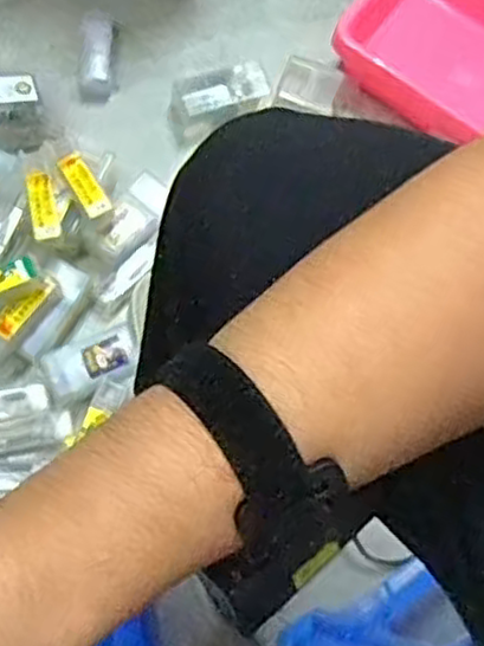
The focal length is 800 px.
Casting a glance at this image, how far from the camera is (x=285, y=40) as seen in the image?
0.931 metres

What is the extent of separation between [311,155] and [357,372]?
0.567 ft

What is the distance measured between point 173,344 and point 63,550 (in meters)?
0.264

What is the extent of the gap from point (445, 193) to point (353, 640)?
1.708ft

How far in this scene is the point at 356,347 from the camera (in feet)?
0.803

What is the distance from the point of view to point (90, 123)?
858mm

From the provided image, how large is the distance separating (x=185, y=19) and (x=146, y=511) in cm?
81.2

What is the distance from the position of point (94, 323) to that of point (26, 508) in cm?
59.4

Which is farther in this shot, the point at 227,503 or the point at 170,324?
the point at 170,324

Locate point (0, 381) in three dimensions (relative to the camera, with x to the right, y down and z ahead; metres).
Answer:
(-0.238, 0.058, 0.781)

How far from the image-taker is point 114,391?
0.738m

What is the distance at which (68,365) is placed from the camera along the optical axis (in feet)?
2.504

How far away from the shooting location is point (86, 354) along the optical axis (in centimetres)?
76.4

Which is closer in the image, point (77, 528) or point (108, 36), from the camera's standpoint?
point (77, 528)

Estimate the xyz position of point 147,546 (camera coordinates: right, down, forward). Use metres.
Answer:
(-0.026, 0.061, 0.225)

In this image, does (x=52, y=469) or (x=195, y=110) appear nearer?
(x=52, y=469)

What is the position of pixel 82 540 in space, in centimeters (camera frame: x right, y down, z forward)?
(-4.4, 6.0, 22.3)

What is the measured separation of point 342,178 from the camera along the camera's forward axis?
394 mm

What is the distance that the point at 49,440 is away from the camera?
0.773 metres

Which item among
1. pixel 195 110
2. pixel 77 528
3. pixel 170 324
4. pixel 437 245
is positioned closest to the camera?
pixel 77 528

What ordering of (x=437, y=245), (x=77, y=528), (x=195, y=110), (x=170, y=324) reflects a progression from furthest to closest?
(x=195, y=110)
(x=170, y=324)
(x=437, y=245)
(x=77, y=528)

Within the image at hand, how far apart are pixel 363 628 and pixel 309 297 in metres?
0.506

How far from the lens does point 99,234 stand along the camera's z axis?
0.806m
